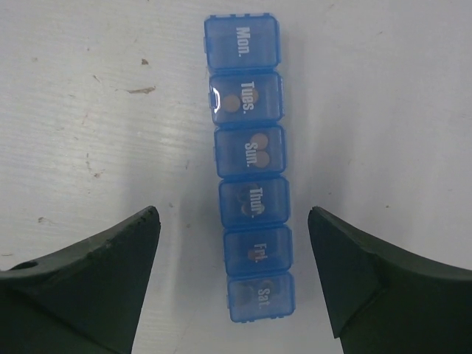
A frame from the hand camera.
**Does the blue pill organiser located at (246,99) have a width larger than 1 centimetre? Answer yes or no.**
yes

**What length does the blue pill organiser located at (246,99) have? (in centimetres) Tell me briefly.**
It measures roughly 3.9 centimetres.

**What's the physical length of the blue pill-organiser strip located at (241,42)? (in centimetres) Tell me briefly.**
16.8 centimetres, roughly.

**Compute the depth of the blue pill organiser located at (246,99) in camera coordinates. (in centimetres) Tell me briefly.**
Close to 15.4 centimetres.

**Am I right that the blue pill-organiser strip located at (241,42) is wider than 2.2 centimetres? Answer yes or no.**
yes

